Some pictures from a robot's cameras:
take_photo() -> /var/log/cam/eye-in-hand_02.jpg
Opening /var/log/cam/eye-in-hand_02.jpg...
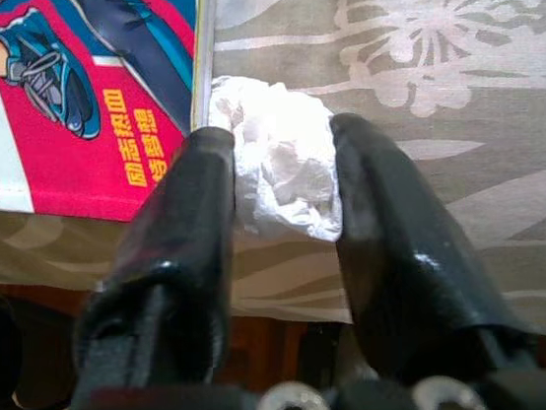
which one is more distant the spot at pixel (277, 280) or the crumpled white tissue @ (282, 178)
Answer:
My answer is the spot at pixel (277, 280).
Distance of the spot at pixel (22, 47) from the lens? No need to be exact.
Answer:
Depth: 12 cm.
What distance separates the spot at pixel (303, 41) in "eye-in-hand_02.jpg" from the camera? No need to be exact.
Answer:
Close to 11 cm.
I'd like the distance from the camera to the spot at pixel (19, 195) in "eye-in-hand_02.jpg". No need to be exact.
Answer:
About 13 cm from the camera.
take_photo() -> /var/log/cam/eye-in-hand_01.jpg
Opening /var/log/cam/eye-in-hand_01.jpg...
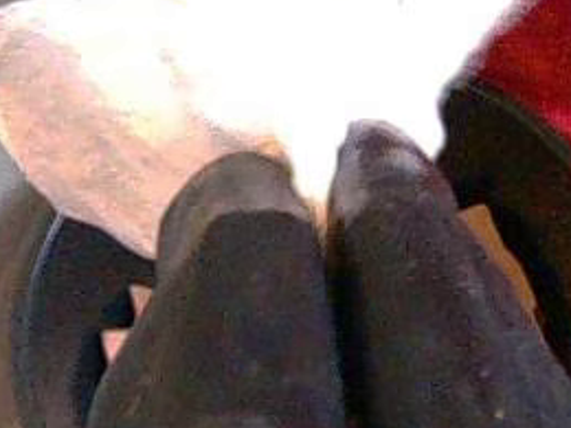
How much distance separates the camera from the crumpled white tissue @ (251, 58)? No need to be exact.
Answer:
I'd say 10 cm.
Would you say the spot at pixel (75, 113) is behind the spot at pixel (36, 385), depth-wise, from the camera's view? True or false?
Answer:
false
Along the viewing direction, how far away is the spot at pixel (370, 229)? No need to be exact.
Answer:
Depth: 7 cm.
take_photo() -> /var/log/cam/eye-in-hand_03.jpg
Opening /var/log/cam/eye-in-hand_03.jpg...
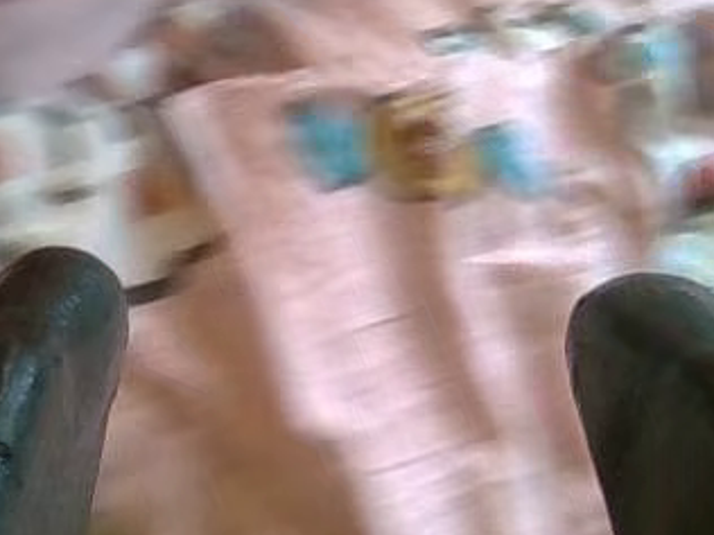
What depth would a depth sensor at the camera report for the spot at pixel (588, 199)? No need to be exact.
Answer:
Roughly 48 cm from the viewpoint.
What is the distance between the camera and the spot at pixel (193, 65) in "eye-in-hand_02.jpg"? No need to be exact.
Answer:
It's roughly 11 cm from the lens.
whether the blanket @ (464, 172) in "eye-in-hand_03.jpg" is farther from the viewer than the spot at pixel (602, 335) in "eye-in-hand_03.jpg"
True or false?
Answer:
true
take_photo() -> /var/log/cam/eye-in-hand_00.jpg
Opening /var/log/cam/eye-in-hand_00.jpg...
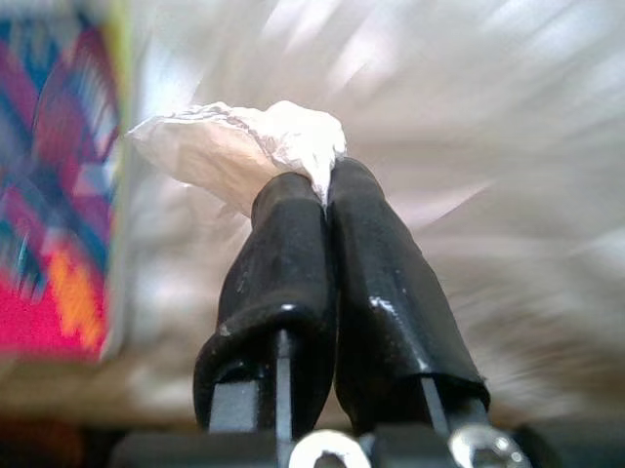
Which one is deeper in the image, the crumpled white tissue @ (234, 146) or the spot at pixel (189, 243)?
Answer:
The spot at pixel (189, 243) is deeper.
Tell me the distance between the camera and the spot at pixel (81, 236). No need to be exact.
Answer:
It's roughly 15 cm from the lens.
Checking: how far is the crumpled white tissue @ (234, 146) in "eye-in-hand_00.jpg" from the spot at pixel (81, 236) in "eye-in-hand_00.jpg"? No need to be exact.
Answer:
roughly 9 cm
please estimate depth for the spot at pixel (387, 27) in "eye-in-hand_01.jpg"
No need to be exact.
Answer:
11 cm, roughly.
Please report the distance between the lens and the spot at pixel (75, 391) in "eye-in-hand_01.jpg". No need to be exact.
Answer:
Looks like 44 cm.
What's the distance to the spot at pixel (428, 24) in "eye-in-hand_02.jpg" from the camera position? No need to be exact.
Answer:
The depth is 10 cm.
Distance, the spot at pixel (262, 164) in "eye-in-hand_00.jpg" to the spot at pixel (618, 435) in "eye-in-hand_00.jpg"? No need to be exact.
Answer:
Looks like 8 cm.
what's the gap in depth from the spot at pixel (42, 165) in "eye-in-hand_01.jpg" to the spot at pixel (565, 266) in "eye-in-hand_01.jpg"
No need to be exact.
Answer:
Approximately 33 cm.
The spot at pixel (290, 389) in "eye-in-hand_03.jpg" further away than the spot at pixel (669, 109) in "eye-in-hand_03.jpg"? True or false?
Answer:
false
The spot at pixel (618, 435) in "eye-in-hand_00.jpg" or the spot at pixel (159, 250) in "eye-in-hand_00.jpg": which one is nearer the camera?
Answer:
The spot at pixel (618, 435) in "eye-in-hand_00.jpg", I think.
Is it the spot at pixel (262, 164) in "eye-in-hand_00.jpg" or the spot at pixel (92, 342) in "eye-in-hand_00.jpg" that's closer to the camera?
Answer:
The spot at pixel (262, 164) in "eye-in-hand_00.jpg", I think.
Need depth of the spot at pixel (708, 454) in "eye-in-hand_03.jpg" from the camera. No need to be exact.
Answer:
Approximately 7 cm.
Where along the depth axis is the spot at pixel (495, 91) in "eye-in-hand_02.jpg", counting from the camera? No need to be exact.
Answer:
Around 10 cm.
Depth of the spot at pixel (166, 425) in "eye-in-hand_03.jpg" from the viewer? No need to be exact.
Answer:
That's 35 cm.
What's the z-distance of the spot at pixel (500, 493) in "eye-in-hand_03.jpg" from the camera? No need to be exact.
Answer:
Maybe 37 cm.
